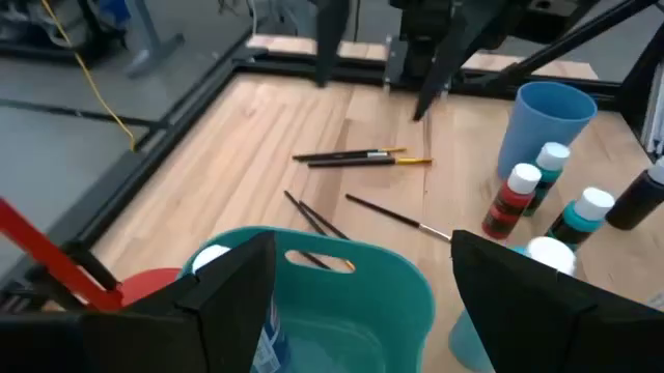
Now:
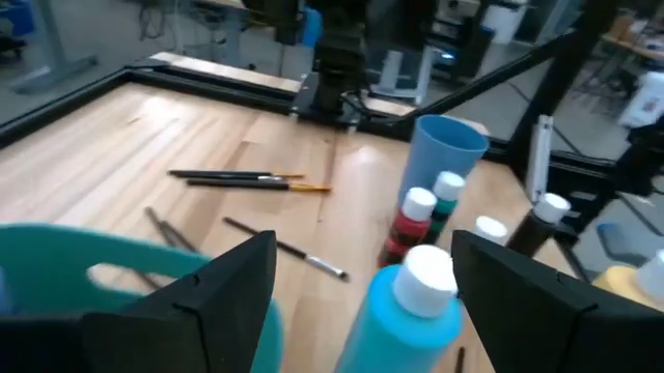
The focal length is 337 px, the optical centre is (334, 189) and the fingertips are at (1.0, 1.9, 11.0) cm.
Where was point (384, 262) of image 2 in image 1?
[490, 228]
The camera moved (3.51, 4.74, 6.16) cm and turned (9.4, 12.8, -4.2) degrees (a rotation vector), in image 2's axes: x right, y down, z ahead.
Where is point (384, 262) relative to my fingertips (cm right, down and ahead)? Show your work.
In image 1: (490, 228)
Lens distortion: small
Corrected for the turn = (490, 228) rotated by (-9.4, -12.8, 4.2) degrees = (404, 289)
Disparity in y = 289 - 262 = 27 px
Pixels from centre = 289 - 189 = 100 px
Depth = (focal length * move down - pixels from centre * move ahead) / disparity = (337 * 4.74 - 100 * 6.16) / 27 = (1597.38 - 616) / 27 = 981.38 / 27 = 36.3 cm
Right of the camera = (x - centre x) * depth / focal length = (384 - 334) * 36.3 / 337 = 5.4 cm
Down from the camera = (y - centre y) * depth / focal length = (262 - 189) * 36.3 / 337 = 7.9 cm
From the fingertips = (right, down, depth) - fingertips = (5.4, 7.9, 36.3) - (1.0, 1.9, 11.0) = (4.4, 6.0, 25.3) cm
Between the fingers? no
